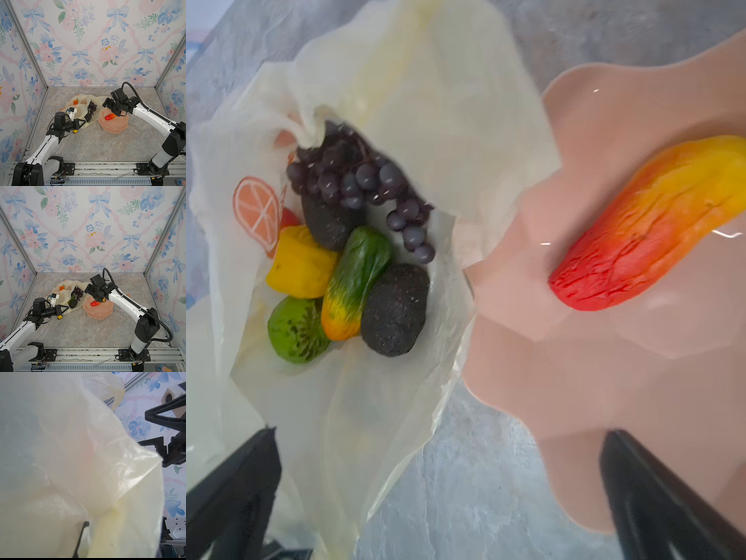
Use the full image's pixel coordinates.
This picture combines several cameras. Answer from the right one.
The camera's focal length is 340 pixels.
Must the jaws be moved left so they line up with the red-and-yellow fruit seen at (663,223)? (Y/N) N.
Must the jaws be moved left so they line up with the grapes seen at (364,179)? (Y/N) Y.
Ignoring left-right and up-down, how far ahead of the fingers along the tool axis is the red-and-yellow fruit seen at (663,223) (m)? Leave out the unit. 0.099
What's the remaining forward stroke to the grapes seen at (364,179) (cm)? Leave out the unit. 20.3
